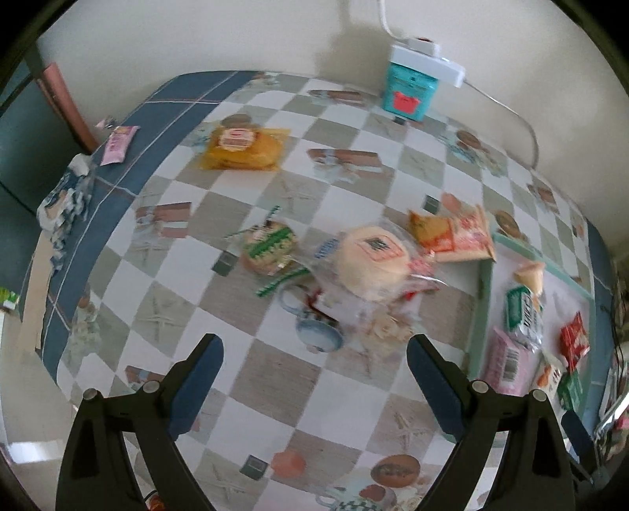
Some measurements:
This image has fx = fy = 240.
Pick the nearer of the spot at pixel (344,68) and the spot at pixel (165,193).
spot at pixel (165,193)
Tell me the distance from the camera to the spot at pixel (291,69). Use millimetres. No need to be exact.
364
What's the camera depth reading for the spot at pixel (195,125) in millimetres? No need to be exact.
311
